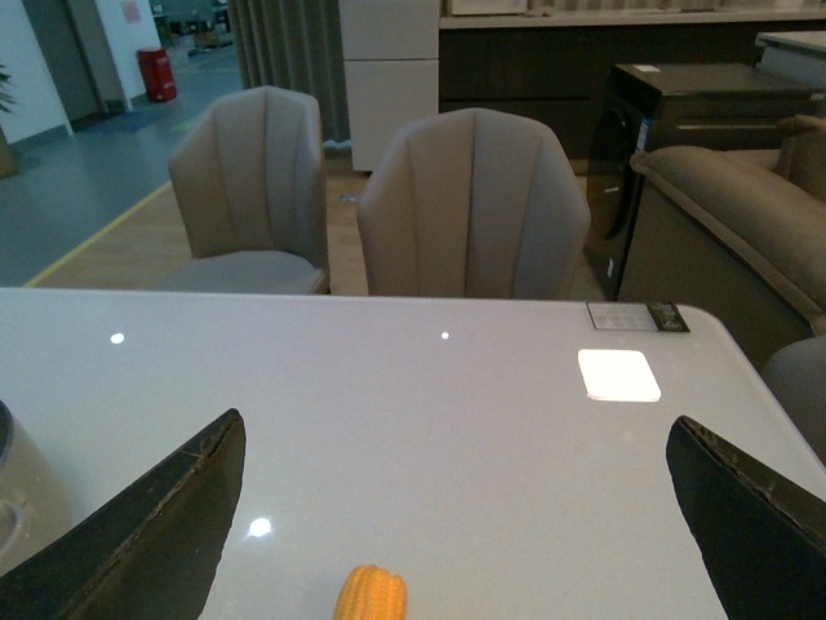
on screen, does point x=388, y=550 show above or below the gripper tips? Point x=388, y=550 appears below the gripper tips in the picture.
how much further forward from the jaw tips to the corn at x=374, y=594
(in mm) The corn at x=374, y=594 is 139 millimetres ahead.
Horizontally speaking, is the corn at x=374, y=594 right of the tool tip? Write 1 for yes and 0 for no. 0
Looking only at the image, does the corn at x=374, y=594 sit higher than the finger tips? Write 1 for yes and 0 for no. 0.
